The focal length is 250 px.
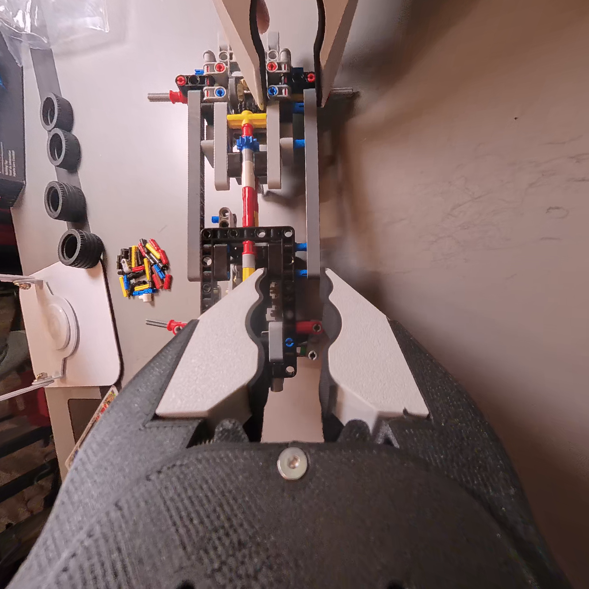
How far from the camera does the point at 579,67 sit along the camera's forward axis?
4.74 inches

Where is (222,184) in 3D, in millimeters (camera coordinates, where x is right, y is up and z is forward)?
(-44, 67, 149)

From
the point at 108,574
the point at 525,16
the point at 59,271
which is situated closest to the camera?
the point at 108,574

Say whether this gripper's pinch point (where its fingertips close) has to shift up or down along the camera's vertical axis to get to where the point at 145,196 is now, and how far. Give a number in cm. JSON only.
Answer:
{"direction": "up", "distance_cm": 8.6}

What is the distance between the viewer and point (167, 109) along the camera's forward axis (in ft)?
0.764

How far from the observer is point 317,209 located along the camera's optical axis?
14.4cm

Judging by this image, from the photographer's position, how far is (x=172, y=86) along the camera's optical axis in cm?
22.9

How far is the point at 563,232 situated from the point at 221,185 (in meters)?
0.188

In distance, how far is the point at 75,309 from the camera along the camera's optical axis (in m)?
0.322

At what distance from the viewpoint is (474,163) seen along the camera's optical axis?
0.462 ft

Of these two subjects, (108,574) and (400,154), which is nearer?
(108,574)

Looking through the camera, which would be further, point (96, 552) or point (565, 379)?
point (565, 379)

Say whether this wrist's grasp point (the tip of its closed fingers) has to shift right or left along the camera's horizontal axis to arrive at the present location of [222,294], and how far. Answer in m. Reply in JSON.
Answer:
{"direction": "left", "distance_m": 0.045}

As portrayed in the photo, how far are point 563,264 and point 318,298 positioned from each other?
136mm

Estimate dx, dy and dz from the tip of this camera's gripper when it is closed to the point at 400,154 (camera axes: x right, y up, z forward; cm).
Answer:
(6.7, 7.4, 0.3)

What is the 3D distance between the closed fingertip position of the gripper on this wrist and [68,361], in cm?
37.6

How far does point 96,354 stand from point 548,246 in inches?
17.11

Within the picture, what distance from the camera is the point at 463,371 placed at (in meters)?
0.151

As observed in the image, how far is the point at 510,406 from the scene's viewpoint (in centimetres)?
14.3

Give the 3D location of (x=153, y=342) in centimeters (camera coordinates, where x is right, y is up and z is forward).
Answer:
(-15.4, -5.2, 26.9)

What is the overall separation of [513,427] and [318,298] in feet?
0.455

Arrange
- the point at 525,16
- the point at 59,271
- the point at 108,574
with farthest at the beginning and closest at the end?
the point at 59,271, the point at 525,16, the point at 108,574

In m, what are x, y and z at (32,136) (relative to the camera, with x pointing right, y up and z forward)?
(-0.358, 0.215, 0.337)

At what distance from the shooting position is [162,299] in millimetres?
257

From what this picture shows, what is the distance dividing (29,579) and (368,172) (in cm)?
20.0

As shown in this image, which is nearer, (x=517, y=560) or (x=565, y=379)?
(x=517, y=560)

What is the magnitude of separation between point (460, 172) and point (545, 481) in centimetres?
18.2
